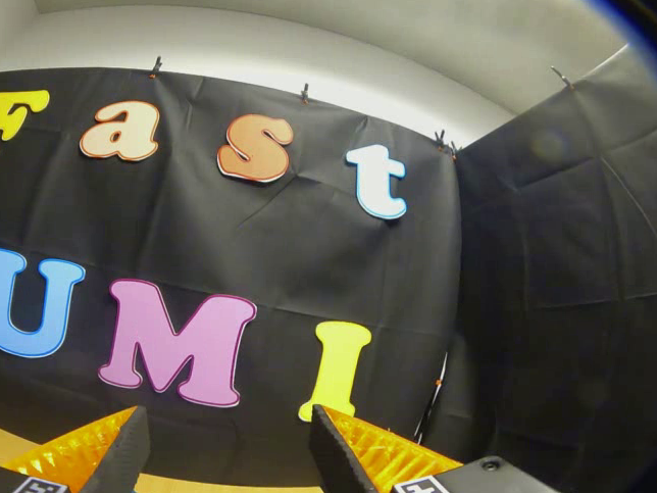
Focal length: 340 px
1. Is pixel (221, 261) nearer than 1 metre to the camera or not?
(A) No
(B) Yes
B
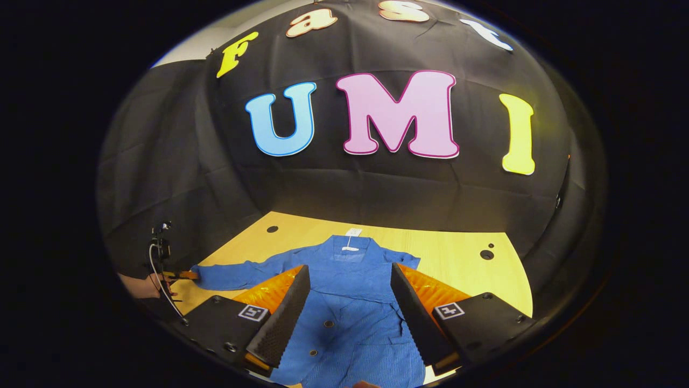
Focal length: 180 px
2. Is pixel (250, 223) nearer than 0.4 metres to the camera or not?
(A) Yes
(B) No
B
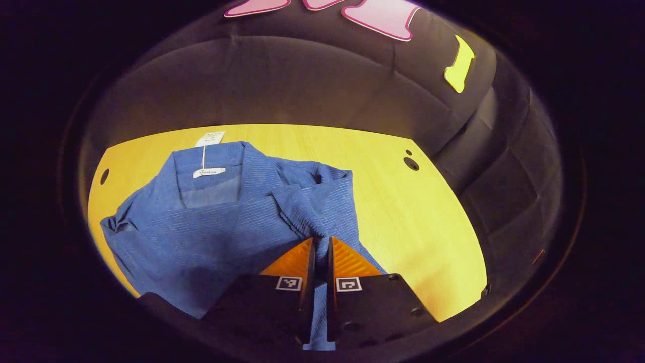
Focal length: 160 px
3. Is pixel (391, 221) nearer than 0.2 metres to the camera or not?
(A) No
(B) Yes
A
